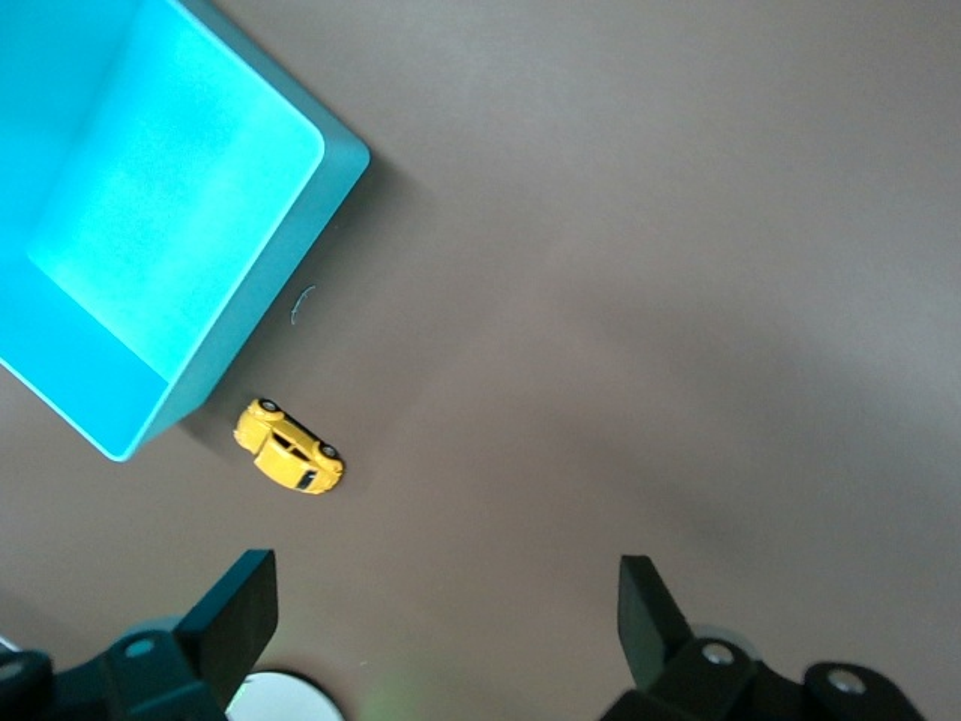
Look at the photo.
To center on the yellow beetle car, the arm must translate left.
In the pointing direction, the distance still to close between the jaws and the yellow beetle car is 34.5 cm.
